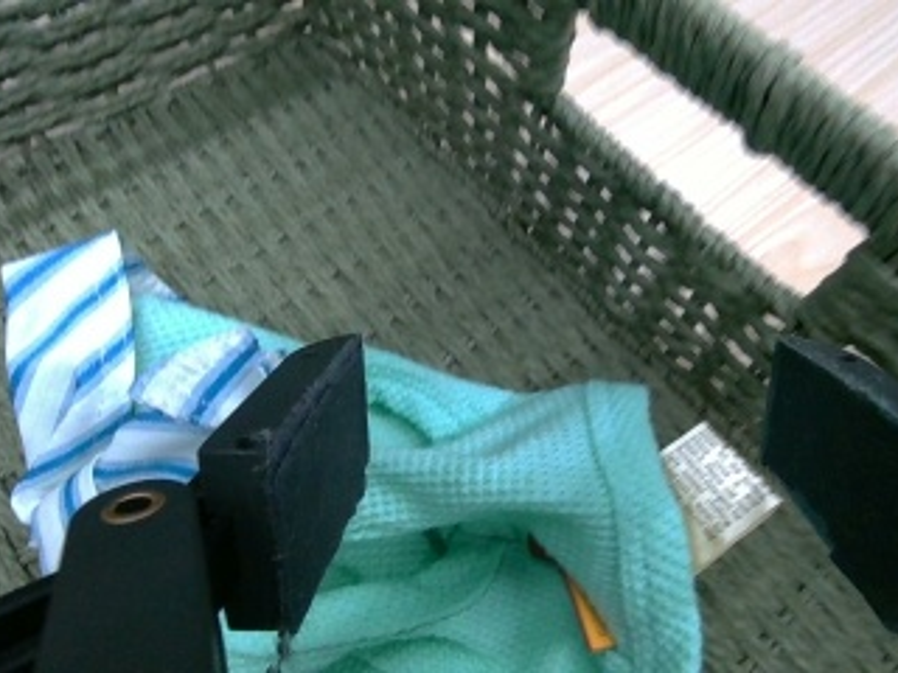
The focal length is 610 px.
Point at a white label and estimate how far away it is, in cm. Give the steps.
Position in the image: (719, 492)
Edge pixels: (667, 445), (741, 537)
Apparent size = sqrt((741 - 667)^2 + (537 - 445)^2) = 118 px
Real size: about 3.4 cm
Distance = focal length * real size / apparent size = 610 * 3.4 / 118 = 17.6 cm
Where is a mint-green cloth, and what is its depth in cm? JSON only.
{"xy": [481, 534], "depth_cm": 16.8}
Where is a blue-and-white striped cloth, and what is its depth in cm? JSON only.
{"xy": [79, 379], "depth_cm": 14.7}
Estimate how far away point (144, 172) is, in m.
0.23
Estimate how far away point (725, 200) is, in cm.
24.6
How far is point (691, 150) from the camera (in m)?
0.26
